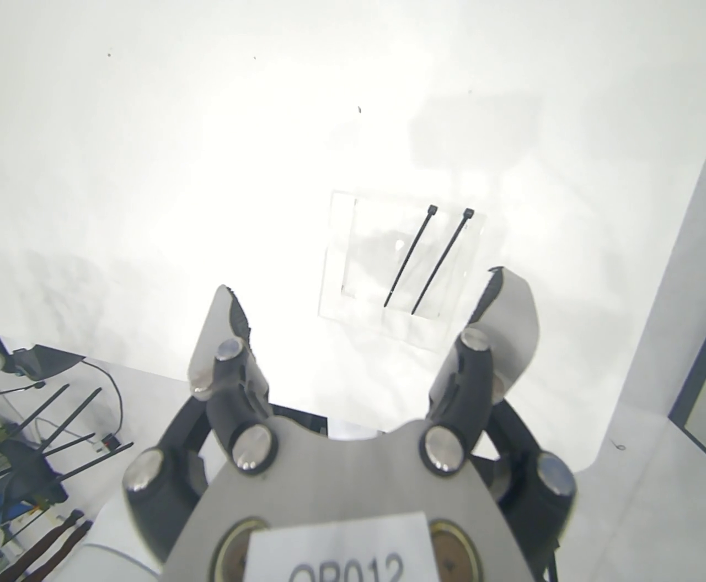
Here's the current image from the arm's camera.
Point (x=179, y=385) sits 161.6 centimetres from the camera.
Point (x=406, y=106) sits 16.4 centimetres from the camera.
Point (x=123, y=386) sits 180.6 centimetres from the camera.
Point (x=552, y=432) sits 20.3 centimetres from the camera.
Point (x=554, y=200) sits 15.6 centimetres from the camera.
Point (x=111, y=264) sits 30.5 centimetres from the camera.
